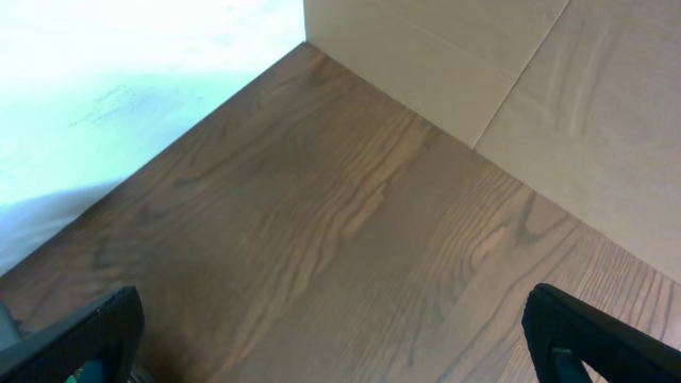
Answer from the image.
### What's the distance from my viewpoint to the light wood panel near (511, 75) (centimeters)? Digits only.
45.3

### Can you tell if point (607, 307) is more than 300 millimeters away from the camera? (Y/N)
Y

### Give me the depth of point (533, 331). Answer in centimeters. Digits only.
9.2

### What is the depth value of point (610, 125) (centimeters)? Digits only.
40.8

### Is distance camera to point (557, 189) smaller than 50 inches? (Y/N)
Y

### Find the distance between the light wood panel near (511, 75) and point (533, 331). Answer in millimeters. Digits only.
445

